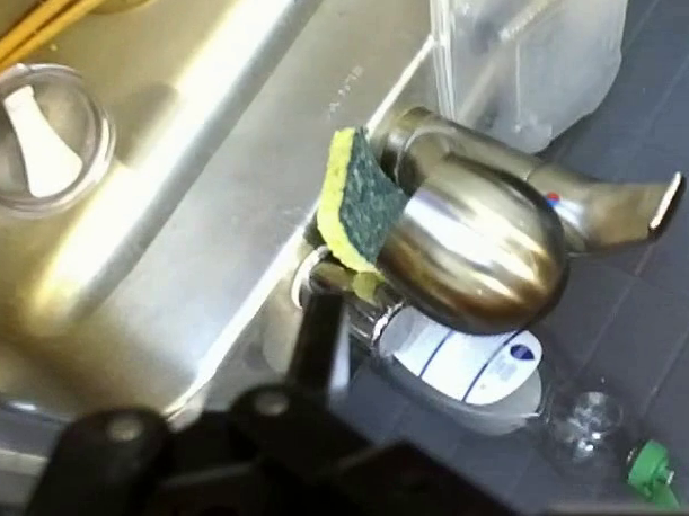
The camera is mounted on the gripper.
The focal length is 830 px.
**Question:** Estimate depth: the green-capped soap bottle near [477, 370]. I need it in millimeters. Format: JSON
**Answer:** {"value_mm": 521}

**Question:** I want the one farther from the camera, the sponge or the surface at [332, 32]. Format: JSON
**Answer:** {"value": "surface at [332, 32]"}

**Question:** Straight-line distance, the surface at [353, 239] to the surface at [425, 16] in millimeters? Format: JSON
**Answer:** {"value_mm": 157}

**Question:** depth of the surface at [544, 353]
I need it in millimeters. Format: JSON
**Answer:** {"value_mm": 562}

